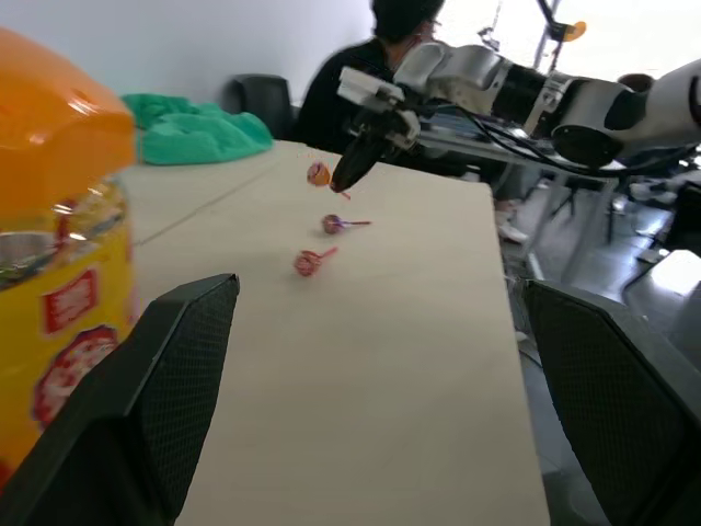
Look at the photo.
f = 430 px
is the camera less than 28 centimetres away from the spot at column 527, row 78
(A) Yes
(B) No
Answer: (B)
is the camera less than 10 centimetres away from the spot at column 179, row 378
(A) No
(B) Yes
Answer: (B)
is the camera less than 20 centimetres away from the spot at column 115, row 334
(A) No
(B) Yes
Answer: (B)
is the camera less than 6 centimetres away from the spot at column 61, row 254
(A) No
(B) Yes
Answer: (A)
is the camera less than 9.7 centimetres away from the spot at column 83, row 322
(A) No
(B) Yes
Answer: (A)
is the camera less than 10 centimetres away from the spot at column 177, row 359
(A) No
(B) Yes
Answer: (B)
